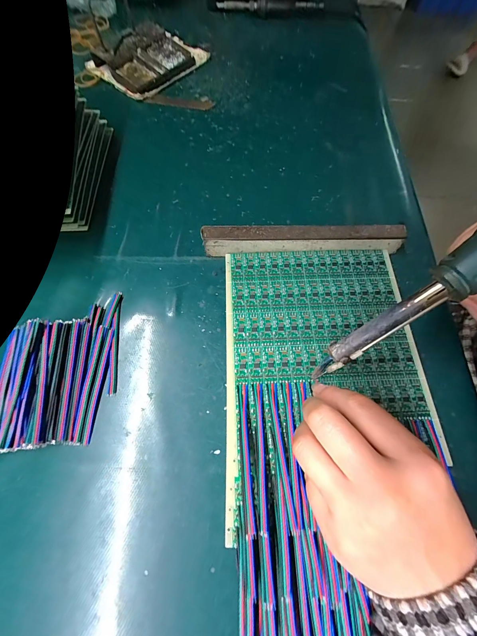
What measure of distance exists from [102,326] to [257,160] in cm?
27.4

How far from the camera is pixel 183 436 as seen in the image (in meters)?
0.205

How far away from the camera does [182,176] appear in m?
0.314

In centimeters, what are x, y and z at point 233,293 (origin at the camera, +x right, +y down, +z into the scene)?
(-0.5, -2.3, 24.4)

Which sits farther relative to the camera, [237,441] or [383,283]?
[383,283]

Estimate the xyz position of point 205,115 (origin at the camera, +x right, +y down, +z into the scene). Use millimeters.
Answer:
(-46, -282, 358)

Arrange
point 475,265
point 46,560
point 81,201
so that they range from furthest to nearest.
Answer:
1. point 81,201
2. point 46,560
3. point 475,265

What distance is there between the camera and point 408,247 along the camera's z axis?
10.87 inches

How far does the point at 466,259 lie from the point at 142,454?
26.1 cm

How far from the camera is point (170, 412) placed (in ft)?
0.696

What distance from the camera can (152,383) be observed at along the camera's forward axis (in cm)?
22.1

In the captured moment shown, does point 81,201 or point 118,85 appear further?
point 118,85

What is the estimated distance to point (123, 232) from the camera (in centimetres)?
27.9

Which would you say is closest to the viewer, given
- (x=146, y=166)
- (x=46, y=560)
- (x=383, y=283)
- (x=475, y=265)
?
(x=475, y=265)

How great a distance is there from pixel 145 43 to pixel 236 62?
13.9 centimetres

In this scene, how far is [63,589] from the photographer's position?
0.562 ft

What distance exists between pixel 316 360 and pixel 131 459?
16.9 centimetres

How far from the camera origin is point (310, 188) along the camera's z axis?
0.312 metres

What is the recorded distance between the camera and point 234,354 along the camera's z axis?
0.223 m

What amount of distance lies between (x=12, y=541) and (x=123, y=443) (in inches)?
3.59

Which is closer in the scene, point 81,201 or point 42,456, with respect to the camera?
point 42,456

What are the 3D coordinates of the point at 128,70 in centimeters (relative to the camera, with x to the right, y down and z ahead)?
(-16.0, -36.0, 37.3)

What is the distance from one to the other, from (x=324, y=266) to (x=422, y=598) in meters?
0.227
